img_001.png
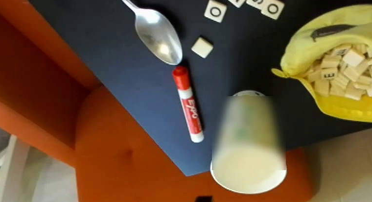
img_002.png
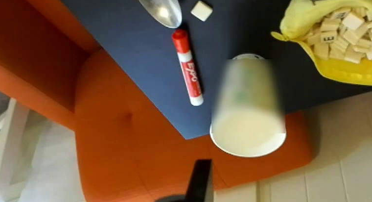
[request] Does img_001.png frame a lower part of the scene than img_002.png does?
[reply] No.
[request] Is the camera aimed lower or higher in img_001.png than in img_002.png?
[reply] Higher.
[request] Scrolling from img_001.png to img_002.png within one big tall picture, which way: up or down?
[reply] Down.
